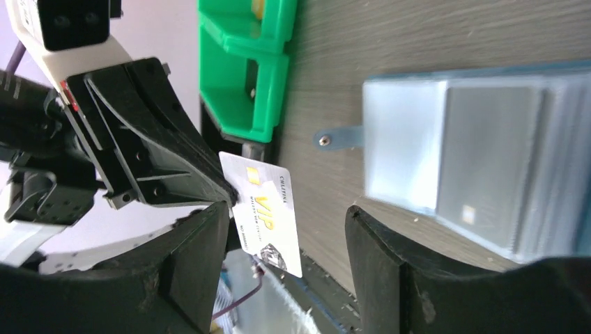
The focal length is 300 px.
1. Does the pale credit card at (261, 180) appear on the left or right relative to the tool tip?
The answer is left.
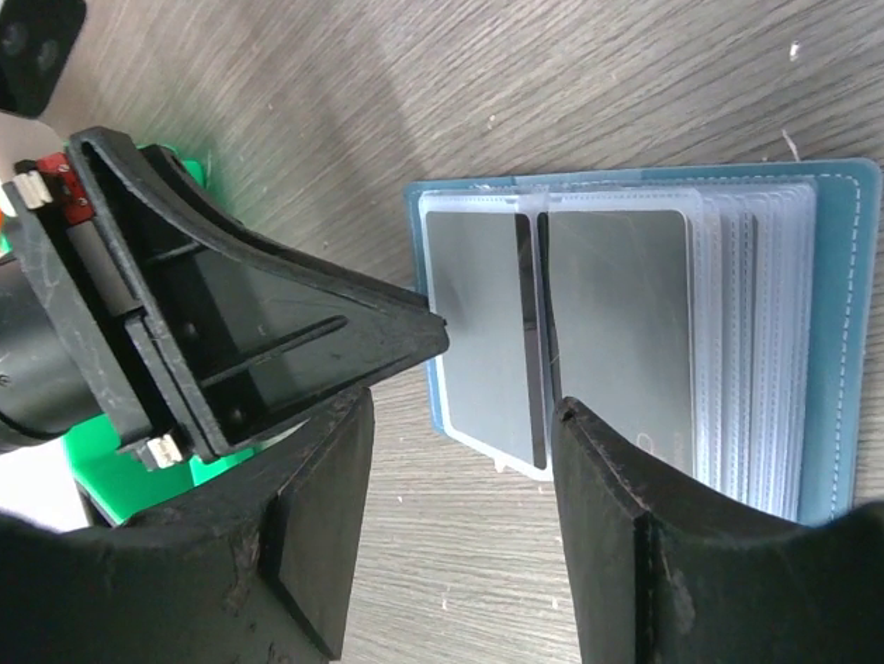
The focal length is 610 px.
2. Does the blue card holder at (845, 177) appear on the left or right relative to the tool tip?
The answer is right.
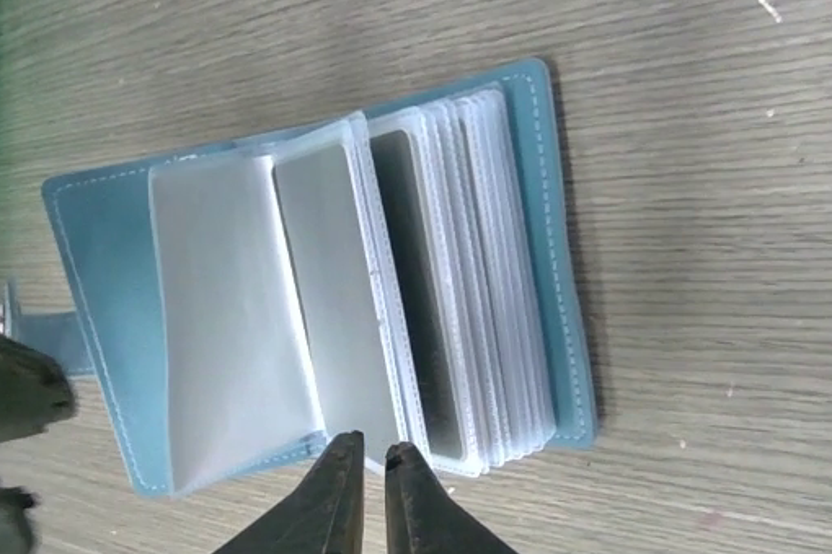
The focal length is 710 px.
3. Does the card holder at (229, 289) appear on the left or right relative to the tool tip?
The answer is left.
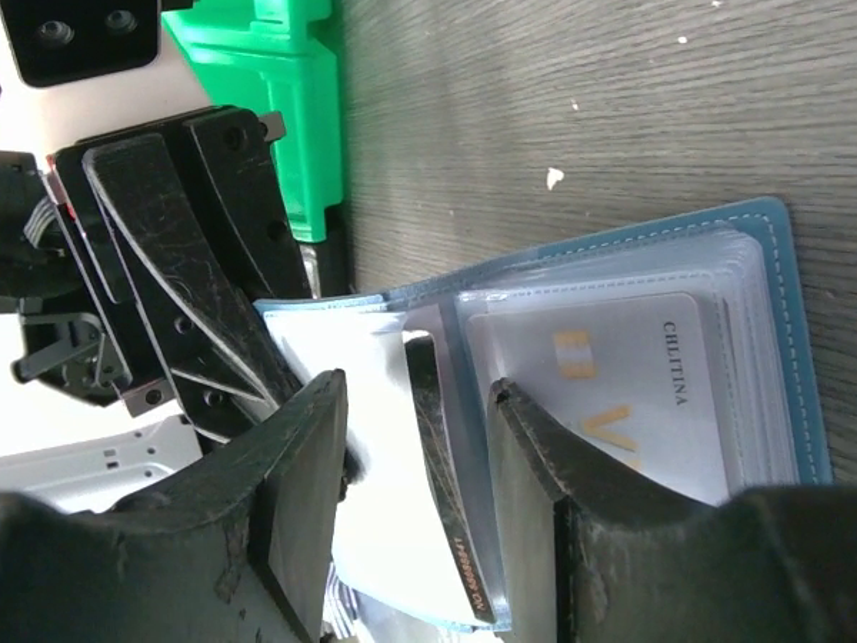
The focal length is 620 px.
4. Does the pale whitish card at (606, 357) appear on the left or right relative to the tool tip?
The answer is right.
